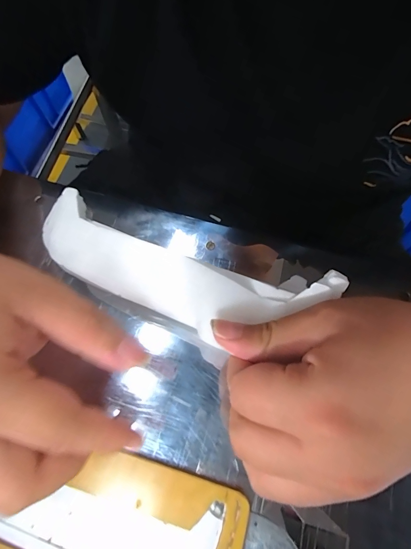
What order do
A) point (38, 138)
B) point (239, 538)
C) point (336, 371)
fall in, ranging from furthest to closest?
point (38, 138) > point (239, 538) > point (336, 371)

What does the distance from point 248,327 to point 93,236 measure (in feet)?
0.421

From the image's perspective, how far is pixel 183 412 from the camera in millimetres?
210

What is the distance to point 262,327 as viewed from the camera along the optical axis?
15.9 centimetres

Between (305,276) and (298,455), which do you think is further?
(305,276)

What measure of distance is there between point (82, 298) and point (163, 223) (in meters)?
0.125

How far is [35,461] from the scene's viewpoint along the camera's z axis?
137 millimetres

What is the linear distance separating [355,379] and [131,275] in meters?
0.141

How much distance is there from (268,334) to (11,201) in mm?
260

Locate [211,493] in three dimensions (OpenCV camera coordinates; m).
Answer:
(0.004, 0.137, 0.189)

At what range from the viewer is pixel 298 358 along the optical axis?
0.149m

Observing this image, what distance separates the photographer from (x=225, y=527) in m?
0.183

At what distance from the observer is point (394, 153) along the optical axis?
8.71 inches

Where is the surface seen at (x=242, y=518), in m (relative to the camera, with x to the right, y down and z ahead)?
(0.023, 0.148, 0.183)

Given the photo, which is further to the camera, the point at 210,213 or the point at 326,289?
the point at 210,213

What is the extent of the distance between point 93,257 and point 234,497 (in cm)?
18.0

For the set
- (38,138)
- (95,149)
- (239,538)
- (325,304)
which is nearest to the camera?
(325,304)

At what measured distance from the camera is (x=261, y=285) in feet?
0.600

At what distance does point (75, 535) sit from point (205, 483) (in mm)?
85

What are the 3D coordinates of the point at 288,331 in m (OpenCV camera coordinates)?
(0.041, 0.029, 0.151)

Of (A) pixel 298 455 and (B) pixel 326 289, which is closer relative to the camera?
(A) pixel 298 455

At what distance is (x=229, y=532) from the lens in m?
0.181

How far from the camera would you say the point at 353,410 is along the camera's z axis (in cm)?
10.9
